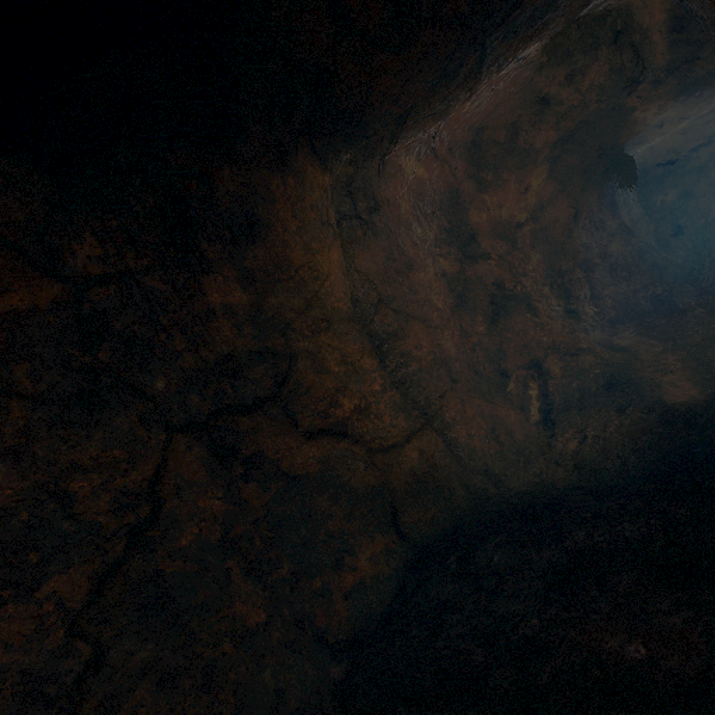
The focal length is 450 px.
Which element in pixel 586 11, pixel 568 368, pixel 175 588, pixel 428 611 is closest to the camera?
pixel 175 588

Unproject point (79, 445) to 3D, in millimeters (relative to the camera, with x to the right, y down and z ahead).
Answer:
(-2247, 716, 3726)

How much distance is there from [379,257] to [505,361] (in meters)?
3.08

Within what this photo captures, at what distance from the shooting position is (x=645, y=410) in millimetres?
5457

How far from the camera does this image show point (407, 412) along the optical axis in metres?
5.81

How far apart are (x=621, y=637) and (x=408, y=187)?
19.8 ft

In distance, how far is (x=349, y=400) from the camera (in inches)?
206

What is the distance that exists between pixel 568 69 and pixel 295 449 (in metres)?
7.09

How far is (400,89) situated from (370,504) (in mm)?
4340

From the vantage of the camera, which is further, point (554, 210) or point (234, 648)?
point (554, 210)

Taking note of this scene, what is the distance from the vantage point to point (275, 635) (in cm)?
355

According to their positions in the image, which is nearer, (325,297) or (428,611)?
(428,611)

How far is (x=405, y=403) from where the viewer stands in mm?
6032

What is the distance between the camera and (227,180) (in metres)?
4.60

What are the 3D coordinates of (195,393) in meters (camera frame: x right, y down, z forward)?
(-1.57, 0.35, 4.44)

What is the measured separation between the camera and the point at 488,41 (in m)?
4.47

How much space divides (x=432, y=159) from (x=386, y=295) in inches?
91.5

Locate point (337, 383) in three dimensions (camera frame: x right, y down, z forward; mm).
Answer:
(-230, 311, 5268)

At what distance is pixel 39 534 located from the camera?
11.5 ft

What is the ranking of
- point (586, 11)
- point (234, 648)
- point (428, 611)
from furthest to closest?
point (586, 11) > point (428, 611) > point (234, 648)

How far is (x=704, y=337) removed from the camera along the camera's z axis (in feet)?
25.3

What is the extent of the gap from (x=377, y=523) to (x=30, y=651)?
3054 millimetres

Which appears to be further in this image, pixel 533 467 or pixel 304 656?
pixel 533 467
